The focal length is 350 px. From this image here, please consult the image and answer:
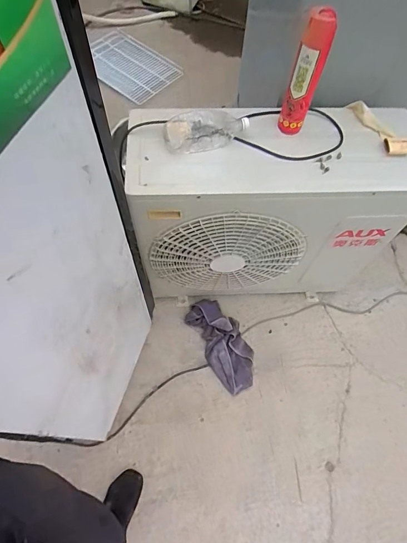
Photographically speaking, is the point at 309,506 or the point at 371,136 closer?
the point at 371,136

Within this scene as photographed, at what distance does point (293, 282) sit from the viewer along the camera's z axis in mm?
1358

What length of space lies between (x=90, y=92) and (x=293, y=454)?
1.320m

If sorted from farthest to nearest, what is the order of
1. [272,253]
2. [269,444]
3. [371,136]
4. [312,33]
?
[269,444]
[272,253]
[371,136]
[312,33]

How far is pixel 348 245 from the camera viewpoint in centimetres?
112.3

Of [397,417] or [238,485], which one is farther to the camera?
[397,417]

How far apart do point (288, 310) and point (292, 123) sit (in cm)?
78.5

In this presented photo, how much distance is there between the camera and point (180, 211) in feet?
2.946

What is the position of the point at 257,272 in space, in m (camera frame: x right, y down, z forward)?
(0.189, 0.005, 1.236)

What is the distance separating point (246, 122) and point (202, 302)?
0.737m

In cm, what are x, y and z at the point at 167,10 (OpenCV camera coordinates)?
(-23.8, -173.3, 233.5)

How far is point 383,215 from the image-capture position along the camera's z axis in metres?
0.980

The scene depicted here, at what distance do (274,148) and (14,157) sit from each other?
2.246 ft

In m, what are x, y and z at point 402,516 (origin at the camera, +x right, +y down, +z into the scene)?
(0.660, 0.812, 1.168)

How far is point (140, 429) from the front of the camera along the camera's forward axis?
1.236 metres

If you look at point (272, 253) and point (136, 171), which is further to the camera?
point (272, 253)

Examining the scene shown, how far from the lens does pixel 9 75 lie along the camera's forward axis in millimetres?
352

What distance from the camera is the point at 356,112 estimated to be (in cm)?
99.8

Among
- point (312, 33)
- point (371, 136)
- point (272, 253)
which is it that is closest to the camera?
point (312, 33)

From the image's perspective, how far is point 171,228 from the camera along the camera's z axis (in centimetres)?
97.5

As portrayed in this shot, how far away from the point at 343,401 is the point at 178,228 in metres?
0.916

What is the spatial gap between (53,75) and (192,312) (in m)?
1.068

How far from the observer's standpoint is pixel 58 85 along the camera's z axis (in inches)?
16.94
